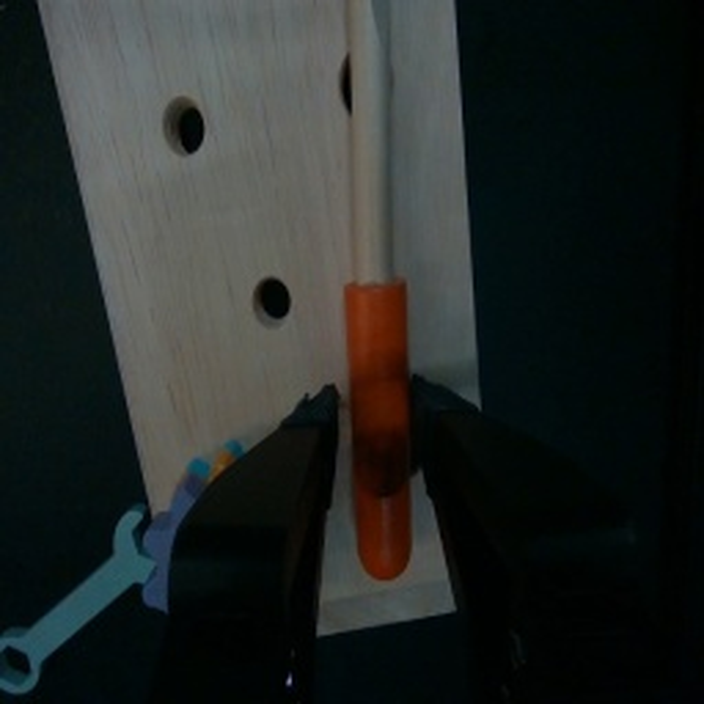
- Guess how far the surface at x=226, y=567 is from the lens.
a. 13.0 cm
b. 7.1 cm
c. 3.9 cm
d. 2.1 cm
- b. 7.1 cm
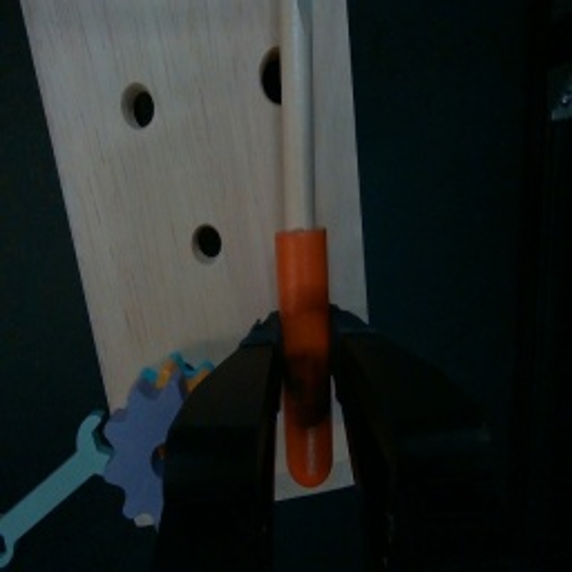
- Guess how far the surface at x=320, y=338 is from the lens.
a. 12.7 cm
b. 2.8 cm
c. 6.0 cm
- a. 12.7 cm
